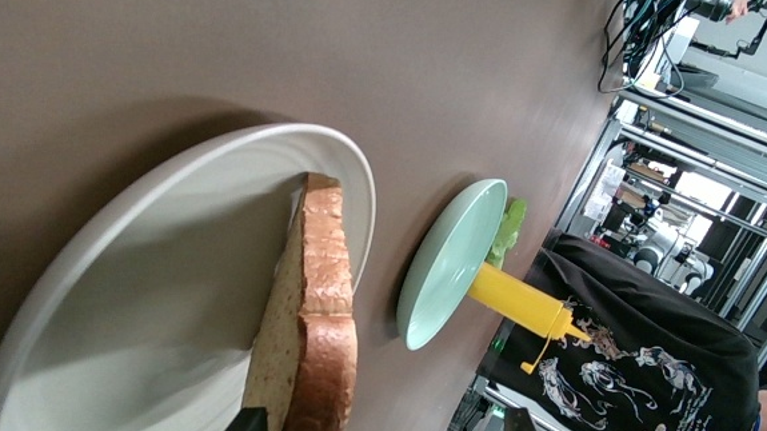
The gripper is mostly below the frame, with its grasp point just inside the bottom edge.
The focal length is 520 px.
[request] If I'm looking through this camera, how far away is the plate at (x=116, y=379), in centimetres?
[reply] 19.8 centimeters
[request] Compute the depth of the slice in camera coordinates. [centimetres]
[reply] 16.6 centimeters
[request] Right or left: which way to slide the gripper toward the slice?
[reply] left
